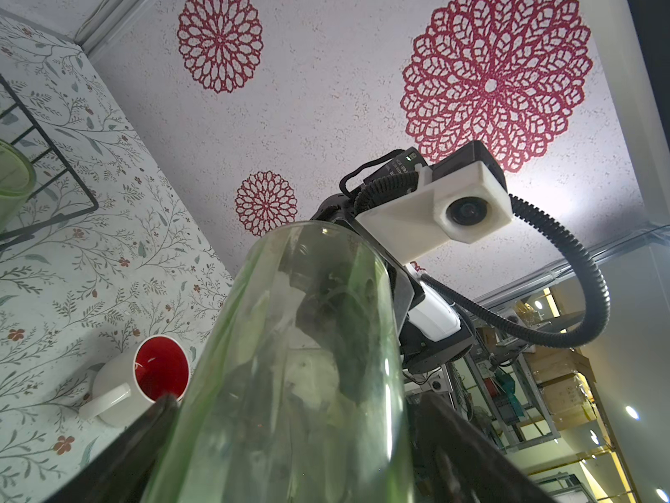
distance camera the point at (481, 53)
63.2 centimeters.
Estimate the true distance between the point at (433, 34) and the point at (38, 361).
83.9 centimeters.
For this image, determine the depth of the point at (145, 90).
65.5 centimeters.
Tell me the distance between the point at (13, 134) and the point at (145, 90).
37.4 centimeters.
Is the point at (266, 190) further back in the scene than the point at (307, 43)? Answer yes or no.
Yes.
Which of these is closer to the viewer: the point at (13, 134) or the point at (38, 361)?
The point at (38, 361).
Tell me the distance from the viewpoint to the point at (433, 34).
62.0 centimeters.
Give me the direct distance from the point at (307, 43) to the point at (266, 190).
32.7 centimeters.
